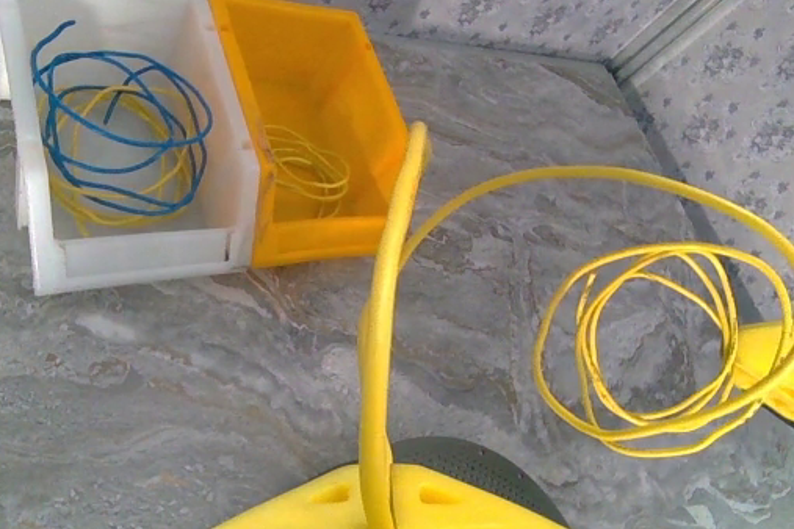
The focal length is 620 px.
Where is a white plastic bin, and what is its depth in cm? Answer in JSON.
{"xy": [162, 19], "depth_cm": 39.3}
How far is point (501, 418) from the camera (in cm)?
46.7
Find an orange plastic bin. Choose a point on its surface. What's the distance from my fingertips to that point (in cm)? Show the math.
Where the fingertips would meet: at (378, 501), depth ≈ 9.3 cm
Orange plastic bin: at (304, 64), depth ≈ 48.3 cm
Forward = object depth - fingertip depth = 48.3 - 9.3 = 39.0 cm
Right of the fingertips ≈ -5.2 cm
Down from the fingertips ≈ -19.6 cm
Total distance = √(forward² + right² + down²) = √(39.0² + (-5.2)² + (-19.6)²) = 44.0 cm
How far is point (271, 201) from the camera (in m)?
0.369
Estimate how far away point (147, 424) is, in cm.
34.2
